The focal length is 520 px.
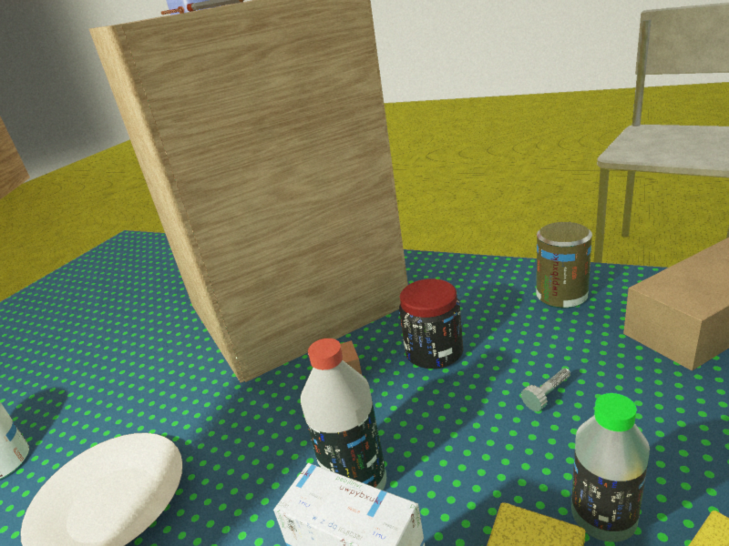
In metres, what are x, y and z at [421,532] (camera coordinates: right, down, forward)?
(0.038, 0.173, 0.348)

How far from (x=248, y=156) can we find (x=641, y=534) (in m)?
0.560

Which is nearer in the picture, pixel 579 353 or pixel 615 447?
pixel 615 447

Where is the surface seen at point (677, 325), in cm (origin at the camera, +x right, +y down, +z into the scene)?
(37.2, 6.2, 62.4)

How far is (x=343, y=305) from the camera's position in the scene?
2.557 feet

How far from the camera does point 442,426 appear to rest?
61.3 centimetres

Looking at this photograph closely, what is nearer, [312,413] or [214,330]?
[312,413]

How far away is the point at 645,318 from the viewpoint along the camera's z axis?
0.663m

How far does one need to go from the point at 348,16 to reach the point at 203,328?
0.536m

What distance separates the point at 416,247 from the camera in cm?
237.9

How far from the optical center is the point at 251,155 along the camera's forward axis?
2.060 ft

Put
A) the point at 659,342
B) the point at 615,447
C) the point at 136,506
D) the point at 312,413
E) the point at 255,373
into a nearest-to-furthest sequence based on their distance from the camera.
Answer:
the point at 615,447 < the point at 312,413 < the point at 136,506 < the point at 659,342 < the point at 255,373

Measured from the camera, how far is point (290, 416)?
0.666m

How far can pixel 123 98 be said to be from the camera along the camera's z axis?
0.680 metres

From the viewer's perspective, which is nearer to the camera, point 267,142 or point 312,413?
point 312,413

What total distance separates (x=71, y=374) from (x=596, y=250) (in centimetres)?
167.5

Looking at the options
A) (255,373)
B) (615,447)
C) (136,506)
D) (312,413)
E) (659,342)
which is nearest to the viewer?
(615,447)

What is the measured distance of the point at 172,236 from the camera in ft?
2.601

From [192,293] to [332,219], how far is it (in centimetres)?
29.6

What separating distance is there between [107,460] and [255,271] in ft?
0.945

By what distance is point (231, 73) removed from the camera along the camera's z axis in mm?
583

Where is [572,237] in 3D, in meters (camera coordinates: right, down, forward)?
(0.290, -0.049, 0.730)

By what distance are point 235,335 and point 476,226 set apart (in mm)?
1926
